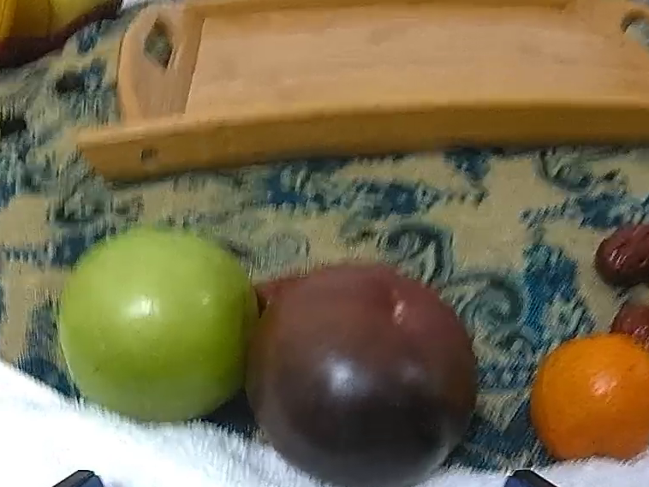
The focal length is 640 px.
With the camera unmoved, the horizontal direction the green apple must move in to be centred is right.
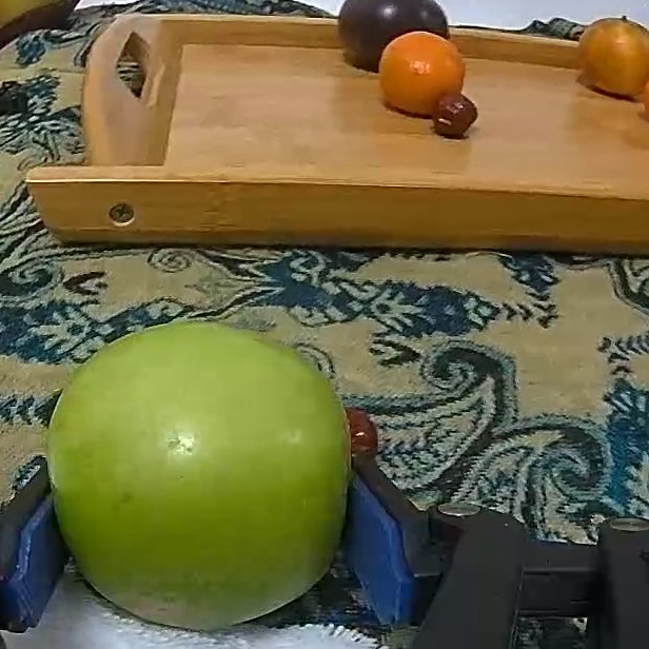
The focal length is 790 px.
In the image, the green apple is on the left.
